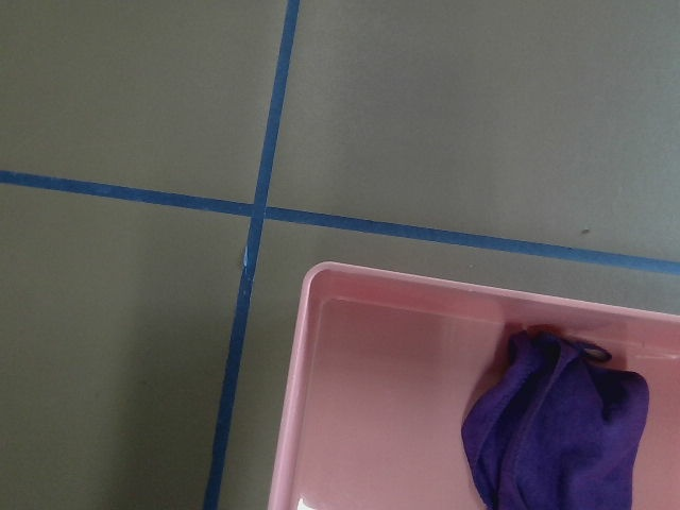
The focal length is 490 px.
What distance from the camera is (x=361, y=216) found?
388mm

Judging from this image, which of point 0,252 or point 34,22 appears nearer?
point 0,252

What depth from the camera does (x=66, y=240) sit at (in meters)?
0.375

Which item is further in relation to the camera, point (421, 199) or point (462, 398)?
point (421, 199)

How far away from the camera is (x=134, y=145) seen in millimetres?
389

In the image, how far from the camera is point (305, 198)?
0.388m

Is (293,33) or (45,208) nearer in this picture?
(45,208)

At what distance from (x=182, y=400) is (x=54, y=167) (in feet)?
0.678

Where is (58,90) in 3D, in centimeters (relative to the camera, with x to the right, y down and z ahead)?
(-22.7, -13.1, 39.4)

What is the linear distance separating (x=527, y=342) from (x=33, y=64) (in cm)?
44.2

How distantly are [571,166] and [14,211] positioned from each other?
0.442 metres

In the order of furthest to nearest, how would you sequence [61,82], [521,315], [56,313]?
[61,82]
[56,313]
[521,315]

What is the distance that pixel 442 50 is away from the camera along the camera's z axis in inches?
16.27

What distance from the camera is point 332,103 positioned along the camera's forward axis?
40.2 centimetres

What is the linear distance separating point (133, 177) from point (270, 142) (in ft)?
0.362

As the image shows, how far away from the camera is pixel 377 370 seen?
0.367 m

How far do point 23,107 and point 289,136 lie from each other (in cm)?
21.2

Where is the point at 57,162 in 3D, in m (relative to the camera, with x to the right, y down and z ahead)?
(-0.222, -0.072, 0.384)

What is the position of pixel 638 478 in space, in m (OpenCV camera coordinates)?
(0.221, 0.168, 0.364)

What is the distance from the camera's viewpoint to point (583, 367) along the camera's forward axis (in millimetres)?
334

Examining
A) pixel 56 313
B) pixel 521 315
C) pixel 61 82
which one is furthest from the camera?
pixel 61 82

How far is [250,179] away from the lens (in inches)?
15.31

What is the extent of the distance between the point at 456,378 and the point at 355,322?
0.284 ft
